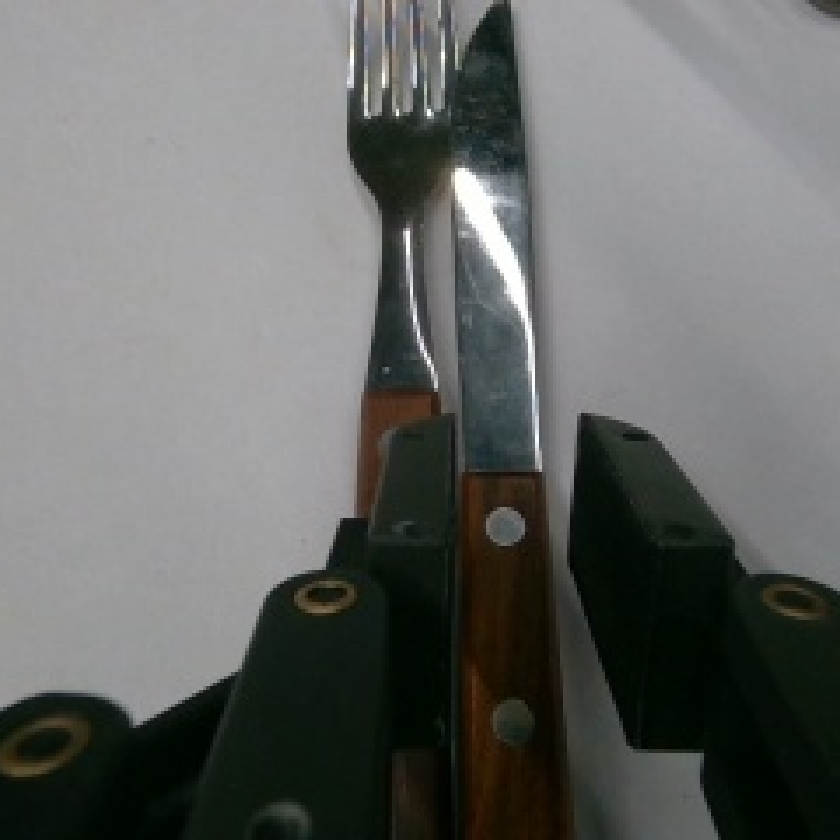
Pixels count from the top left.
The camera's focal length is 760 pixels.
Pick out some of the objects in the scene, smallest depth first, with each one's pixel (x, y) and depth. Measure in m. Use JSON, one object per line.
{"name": "knife with wooden handle", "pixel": [509, 747], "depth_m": 0.102}
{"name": "fork with wooden handle", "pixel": [400, 78], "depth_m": 0.159}

